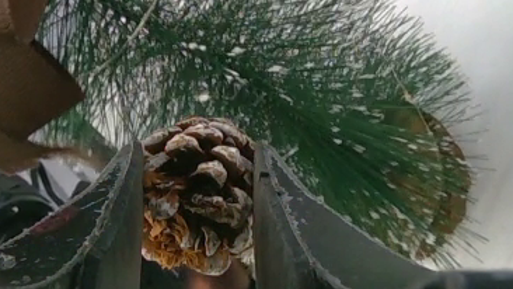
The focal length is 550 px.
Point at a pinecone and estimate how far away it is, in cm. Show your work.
Position in the image: (199, 162)
Edge pixels: (198, 117), (198, 271)
Size in the image = 271 - 117 = 154 px
Physical size ≈ 4.1 cm
Distance from the camera = focal length * physical size / size in the image = 550 * 4.1 / 154 = 14.6 cm
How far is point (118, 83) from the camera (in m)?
0.194
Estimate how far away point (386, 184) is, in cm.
22.0
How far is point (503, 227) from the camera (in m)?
0.271
